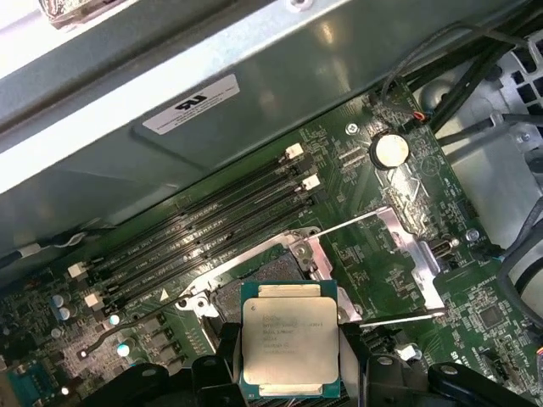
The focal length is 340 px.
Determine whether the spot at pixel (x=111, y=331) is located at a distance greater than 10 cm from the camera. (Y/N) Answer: Y
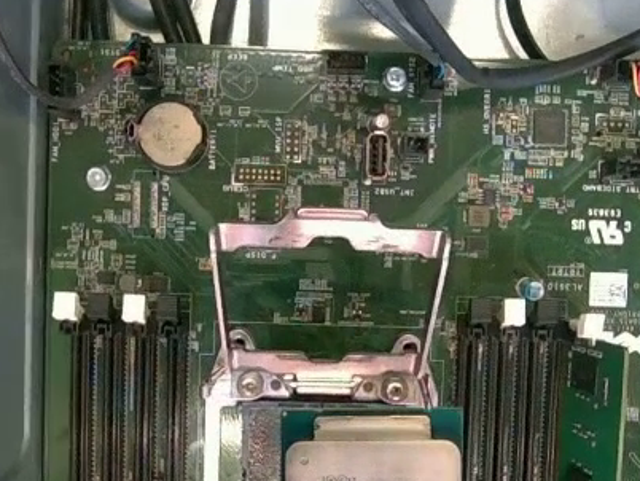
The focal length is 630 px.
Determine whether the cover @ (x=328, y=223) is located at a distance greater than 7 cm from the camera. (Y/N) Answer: Y
